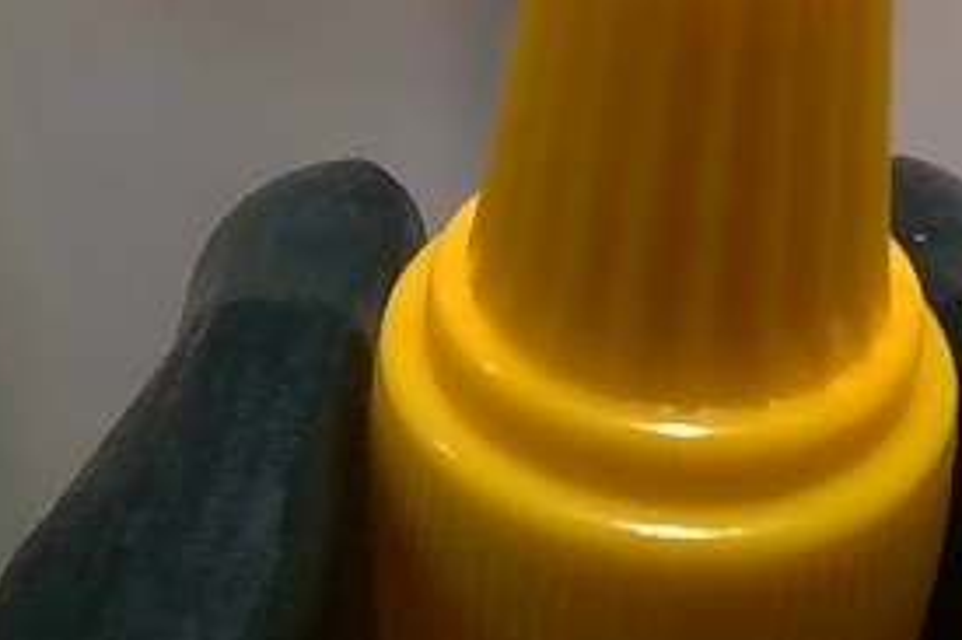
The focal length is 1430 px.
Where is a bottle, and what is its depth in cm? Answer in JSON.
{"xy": [666, 375], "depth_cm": 6.1}
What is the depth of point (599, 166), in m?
0.060
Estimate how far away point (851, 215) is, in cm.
6.1
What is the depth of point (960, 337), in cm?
7.2
